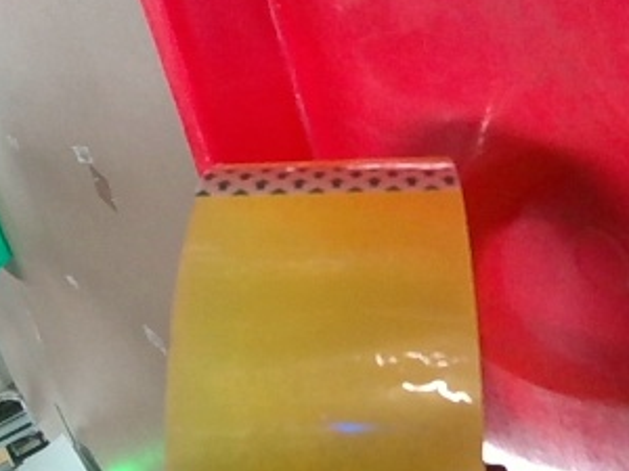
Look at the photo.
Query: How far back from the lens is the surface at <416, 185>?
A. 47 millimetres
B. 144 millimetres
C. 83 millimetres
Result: B
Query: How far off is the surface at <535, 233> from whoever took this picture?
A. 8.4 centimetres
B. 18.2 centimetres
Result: B
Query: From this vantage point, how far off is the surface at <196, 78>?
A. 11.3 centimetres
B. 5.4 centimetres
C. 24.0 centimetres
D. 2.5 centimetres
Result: C
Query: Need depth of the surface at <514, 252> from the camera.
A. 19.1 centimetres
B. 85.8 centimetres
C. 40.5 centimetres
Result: A
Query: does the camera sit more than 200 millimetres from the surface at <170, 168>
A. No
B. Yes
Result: B
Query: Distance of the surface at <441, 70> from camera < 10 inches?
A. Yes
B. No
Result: A
